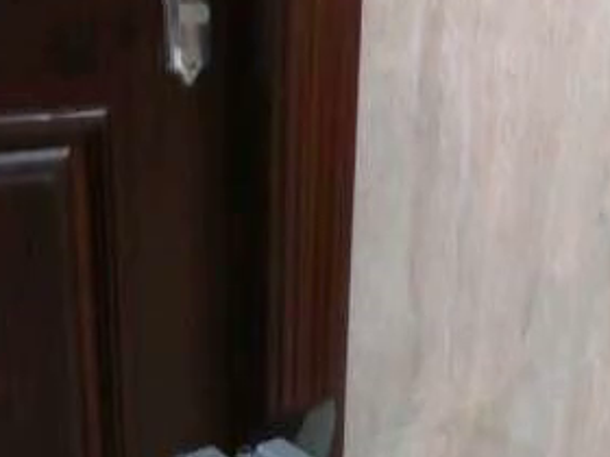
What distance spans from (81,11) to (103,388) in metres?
0.263

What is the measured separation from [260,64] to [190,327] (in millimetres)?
222

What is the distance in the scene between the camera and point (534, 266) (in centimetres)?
73.9

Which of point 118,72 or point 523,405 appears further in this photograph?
point 523,405

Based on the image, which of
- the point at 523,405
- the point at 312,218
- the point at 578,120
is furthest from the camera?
the point at 523,405

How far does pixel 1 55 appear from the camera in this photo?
614 millimetres

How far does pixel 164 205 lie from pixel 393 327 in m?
0.228

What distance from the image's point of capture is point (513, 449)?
80.3 cm

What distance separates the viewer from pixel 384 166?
25.41 inches

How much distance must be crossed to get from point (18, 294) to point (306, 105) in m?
0.278

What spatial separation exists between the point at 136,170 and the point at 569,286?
45.8cm

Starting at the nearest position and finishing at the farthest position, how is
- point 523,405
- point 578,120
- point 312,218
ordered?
point 312,218 → point 578,120 → point 523,405

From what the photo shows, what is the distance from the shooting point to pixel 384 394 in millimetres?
719

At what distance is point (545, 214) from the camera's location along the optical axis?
723mm

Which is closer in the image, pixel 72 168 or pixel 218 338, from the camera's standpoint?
pixel 72 168

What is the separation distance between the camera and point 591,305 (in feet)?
2.570

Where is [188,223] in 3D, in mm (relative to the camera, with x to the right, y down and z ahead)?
(-103, -4, 699)

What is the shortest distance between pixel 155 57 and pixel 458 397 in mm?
395

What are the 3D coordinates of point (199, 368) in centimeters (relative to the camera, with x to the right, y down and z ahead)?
(-9.9, 10.3, 74.8)

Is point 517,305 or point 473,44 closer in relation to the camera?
point 473,44

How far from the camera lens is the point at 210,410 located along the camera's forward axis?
2.506ft

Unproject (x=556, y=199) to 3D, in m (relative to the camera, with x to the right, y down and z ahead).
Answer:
(0.267, -0.023, 0.722)

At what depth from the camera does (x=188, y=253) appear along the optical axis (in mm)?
708
